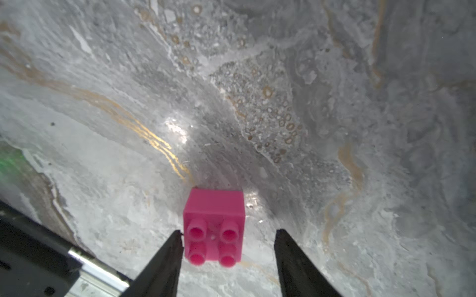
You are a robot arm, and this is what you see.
The end effector points straight at the pink brick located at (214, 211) after shifting 0.9cm left and 2.3cm up.
